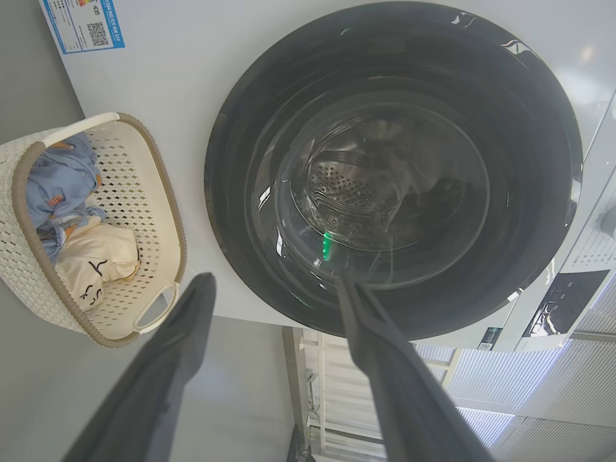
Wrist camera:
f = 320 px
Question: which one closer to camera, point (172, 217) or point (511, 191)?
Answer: point (511, 191)

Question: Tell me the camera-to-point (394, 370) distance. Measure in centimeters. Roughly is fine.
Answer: around 8 centimeters

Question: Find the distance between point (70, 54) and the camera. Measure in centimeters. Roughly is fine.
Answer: around 39 centimeters

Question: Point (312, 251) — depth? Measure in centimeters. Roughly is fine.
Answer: around 55 centimeters

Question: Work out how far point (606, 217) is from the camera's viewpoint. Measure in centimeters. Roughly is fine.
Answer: around 43 centimeters

